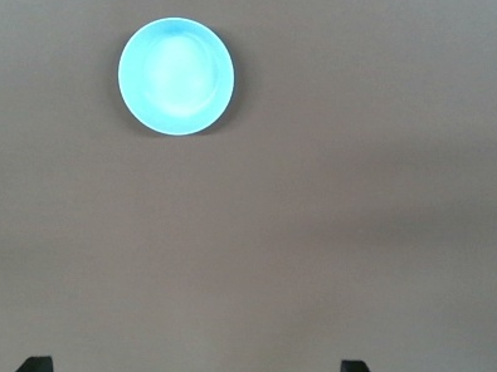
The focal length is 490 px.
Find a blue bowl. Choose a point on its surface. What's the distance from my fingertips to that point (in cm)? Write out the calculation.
Where the fingertips would meet: at (201, 371), depth ≈ 16.4 cm
Blue bowl: at (175, 65), depth ≈ 54.6 cm
Forward = object depth - fingertip depth = 54.6 - 16.4 = 38.2 cm
Right of the fingertips ≈ -5.4 cm
Down from the fingertips ≈ -20.4 cm
Straight-line distance = √(forward² + right² + down²) = √(38.2² + (-5.4)² + (-20.4)²) = 43.6 cm
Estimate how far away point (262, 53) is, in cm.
54.7
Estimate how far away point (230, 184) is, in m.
0.592
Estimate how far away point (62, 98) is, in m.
0.555
